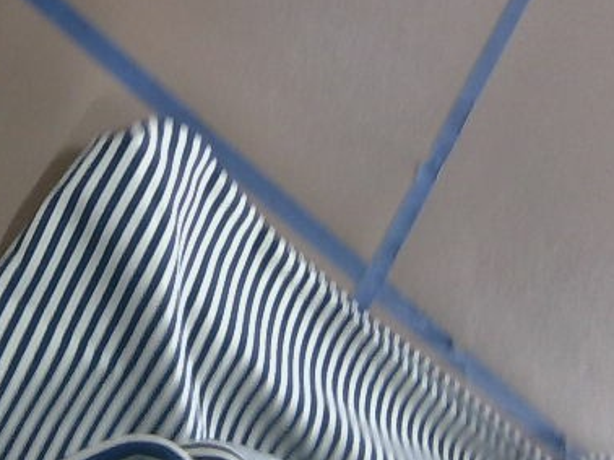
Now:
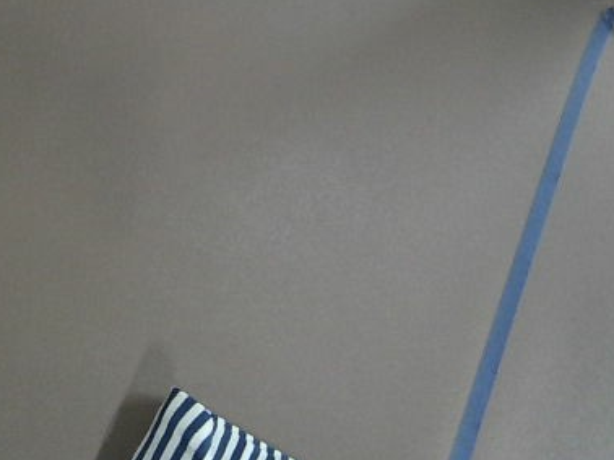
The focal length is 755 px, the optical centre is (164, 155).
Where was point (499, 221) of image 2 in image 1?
out of view
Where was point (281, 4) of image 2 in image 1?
out of view
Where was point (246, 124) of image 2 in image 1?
out of view
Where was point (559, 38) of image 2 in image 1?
out of view
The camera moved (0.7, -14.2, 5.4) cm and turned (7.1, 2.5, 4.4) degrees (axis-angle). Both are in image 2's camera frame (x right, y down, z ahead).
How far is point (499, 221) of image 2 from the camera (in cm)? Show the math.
In image 1: out of view, so can't triangulate
Depth by eye ≈ 33.4 cm
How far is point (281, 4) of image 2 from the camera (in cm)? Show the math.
In image 1: out of view, so can't triangulate
Depth by eye ≈ 31.2 cm
